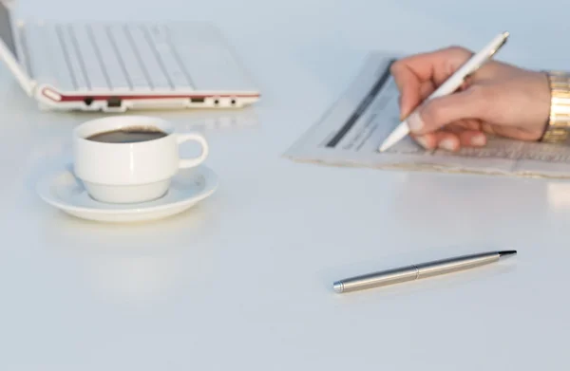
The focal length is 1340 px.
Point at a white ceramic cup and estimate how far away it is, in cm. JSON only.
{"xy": [130, 159], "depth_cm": 97.0}
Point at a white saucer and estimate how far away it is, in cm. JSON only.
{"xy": [157, 209], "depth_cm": 96.2}
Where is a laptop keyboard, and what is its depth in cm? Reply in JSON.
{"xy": [108, 58], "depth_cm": 135.0}
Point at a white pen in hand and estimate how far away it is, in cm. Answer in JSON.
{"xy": [451, 84], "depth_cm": 121.0}
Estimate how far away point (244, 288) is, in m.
0.898
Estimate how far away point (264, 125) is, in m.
1.249
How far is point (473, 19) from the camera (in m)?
1.788
